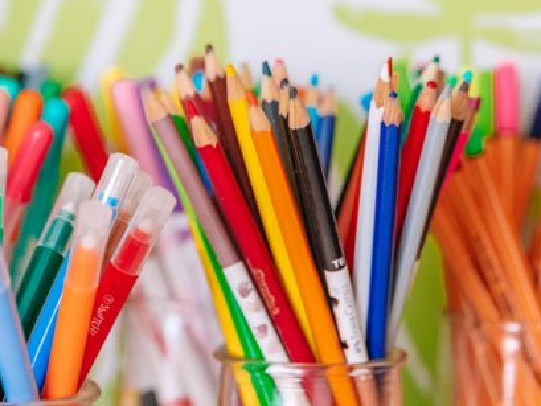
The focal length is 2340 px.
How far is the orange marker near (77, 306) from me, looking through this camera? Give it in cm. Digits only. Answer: 74.7
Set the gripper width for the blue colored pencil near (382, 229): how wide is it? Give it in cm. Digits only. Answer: 0.7
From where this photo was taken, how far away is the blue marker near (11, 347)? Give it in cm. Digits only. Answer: 74.4
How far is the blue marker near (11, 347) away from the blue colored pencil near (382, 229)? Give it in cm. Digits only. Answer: 14.4
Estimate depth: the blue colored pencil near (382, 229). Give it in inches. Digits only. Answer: 31.9
